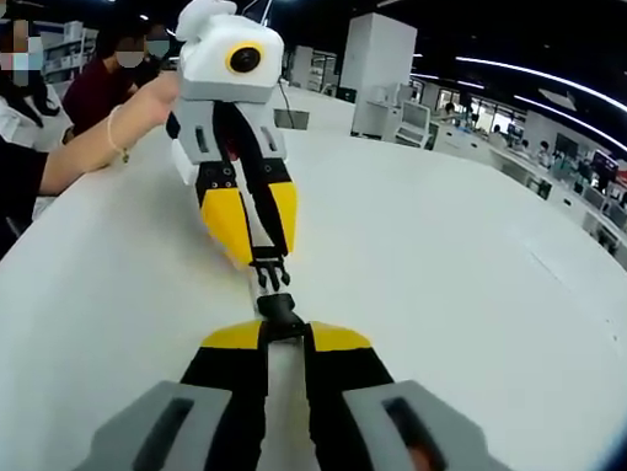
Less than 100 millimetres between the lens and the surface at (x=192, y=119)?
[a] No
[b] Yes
a
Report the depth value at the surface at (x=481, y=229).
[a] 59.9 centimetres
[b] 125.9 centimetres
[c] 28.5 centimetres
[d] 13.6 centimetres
c
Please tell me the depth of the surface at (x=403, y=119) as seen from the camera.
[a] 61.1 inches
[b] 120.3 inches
b
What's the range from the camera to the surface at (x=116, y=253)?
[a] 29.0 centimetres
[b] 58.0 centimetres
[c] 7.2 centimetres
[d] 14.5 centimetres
d
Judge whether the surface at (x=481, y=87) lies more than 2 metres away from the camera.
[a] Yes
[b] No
a
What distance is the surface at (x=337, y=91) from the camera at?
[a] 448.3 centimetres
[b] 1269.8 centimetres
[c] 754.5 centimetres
a
